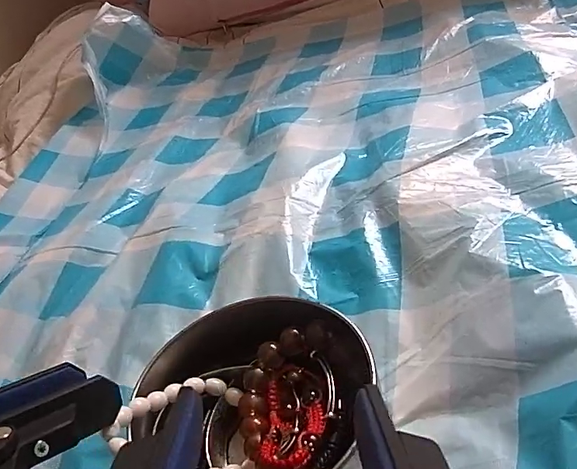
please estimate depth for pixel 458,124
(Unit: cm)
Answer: 32.2cm
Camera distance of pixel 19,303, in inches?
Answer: 13.4in
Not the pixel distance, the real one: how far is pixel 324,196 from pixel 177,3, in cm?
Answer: 66.2cm
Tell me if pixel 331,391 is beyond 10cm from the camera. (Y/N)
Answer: Y
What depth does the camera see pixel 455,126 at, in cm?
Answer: 32.1cm
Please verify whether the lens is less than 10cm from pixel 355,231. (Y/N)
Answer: N
